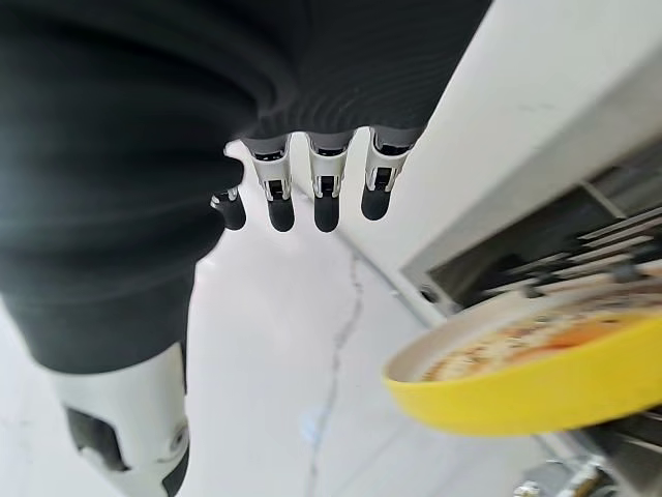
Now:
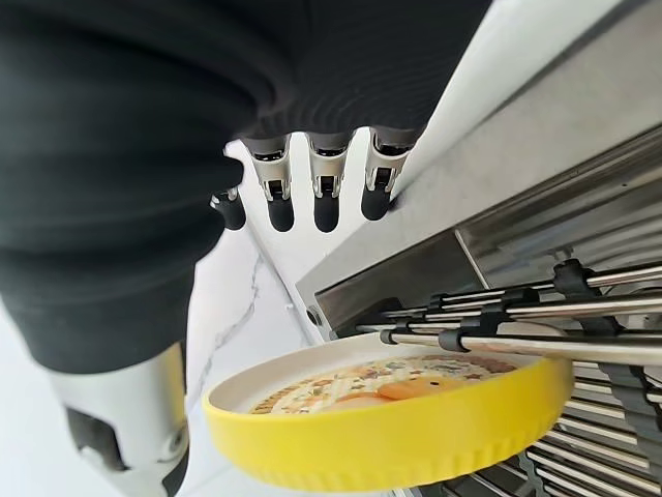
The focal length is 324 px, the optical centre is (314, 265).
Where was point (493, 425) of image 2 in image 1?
out of view
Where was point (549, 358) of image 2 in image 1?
out of view
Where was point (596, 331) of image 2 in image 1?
out of view
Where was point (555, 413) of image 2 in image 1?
out of view
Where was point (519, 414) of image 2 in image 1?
out of view
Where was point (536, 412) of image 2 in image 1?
out of view
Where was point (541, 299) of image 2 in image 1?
out of view
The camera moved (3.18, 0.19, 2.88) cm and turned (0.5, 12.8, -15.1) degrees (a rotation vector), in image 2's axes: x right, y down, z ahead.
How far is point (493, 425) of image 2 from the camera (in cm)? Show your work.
In image 1: out of view, so can't triangulate
Depth by eye ≈ 12.2 cm
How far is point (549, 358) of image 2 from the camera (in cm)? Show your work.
In image 1: out of view, so can't triangulate
Depth by eye ≈ 13.5 cm
